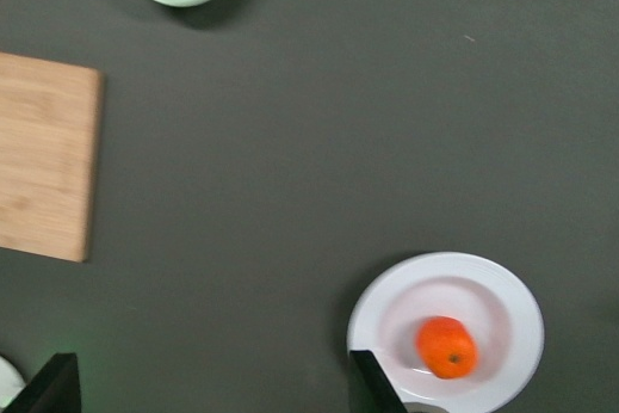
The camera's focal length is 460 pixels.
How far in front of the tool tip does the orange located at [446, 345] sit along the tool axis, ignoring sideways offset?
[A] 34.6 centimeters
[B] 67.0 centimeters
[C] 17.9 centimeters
[A]
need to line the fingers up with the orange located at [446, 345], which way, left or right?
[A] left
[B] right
[B]
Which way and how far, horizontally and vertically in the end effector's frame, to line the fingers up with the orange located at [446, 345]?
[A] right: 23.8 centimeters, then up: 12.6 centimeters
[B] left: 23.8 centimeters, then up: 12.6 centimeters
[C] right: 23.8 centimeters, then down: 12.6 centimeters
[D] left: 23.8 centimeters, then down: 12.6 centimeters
[C]
